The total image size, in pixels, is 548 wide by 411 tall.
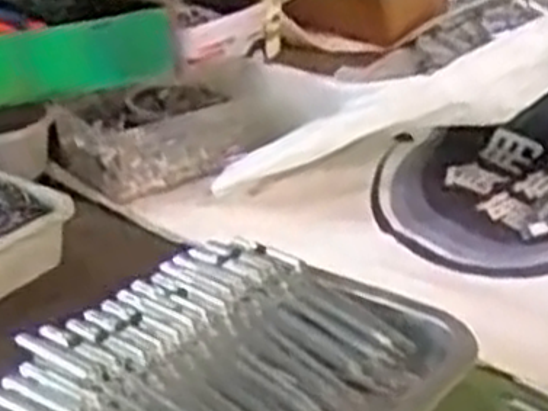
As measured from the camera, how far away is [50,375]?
1.772ft

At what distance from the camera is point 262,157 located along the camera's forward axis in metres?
0.791

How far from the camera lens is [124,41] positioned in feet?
2.882

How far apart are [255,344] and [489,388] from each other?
125 mm

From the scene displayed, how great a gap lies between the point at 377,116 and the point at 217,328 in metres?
0.223

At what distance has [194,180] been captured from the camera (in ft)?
2.696

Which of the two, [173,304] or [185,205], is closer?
[173,304]

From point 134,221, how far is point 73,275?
7.4 cm

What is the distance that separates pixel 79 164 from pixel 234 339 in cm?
26.3

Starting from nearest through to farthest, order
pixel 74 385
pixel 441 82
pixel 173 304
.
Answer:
pixel 74 385, pixel 173 304, pixel 441 82

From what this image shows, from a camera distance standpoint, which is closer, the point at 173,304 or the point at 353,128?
the point at 173,304

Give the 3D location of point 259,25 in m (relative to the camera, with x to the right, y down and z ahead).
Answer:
(-0.013, -0.157, 0.983)

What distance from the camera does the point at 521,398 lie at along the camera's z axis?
1.925 feet

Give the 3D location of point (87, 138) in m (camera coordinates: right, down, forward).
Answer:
(-0.136, -0.049, 0.816)

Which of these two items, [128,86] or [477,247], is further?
[128,86]

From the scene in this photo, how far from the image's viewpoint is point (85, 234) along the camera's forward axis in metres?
0.736

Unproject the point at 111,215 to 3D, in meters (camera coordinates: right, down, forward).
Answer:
(-0.116, 0.007, 0.795)

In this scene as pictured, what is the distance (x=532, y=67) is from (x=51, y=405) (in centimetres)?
42.5

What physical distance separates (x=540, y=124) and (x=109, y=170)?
32.0cm

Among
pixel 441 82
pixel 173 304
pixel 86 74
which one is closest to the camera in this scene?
pixel 173 304

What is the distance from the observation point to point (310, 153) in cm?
78.1

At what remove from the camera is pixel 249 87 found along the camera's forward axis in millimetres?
862

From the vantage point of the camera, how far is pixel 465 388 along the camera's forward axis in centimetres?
57.0
